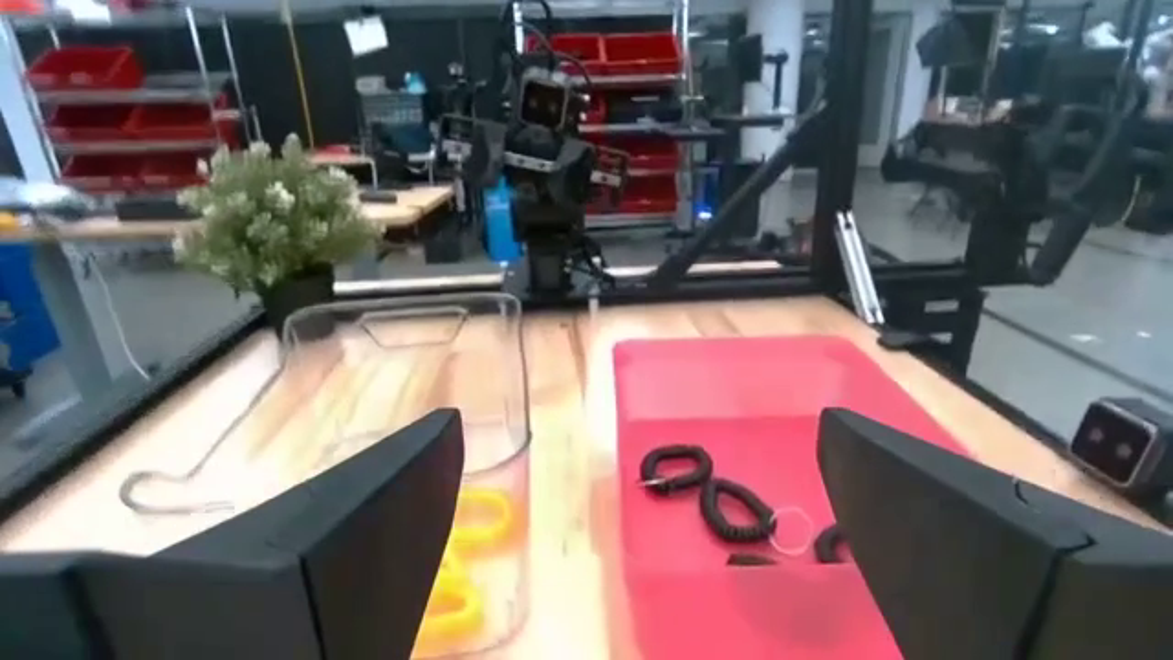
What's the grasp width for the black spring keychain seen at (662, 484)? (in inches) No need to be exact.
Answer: ~2in
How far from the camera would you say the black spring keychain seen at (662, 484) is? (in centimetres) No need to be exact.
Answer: ~39cm
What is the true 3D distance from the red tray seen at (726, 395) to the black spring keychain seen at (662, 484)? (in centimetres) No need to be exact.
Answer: ~12cm
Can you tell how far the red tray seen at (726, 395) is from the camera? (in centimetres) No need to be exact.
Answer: ~48cm
